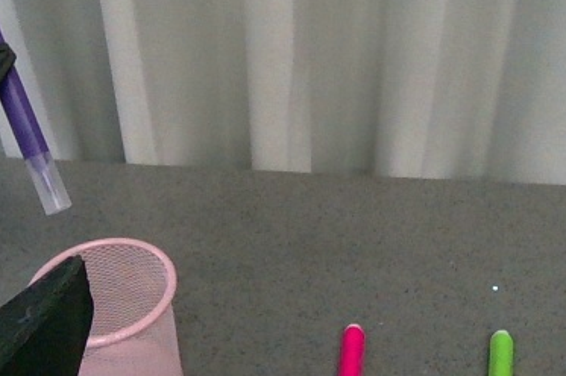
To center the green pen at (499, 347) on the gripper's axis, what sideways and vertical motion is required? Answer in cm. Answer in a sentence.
You'd move 14.8 cm right and 27.0 cm down.

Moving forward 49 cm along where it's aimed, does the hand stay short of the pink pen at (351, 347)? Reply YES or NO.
NO.

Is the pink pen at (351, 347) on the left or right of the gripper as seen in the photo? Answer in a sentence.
It's right for the pink pen at (351, 347).

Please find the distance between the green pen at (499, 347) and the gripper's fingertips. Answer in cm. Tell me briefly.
Looks like 37.9 cm.

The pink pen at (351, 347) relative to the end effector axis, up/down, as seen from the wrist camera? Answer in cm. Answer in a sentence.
Offset is 27.5 cm down.

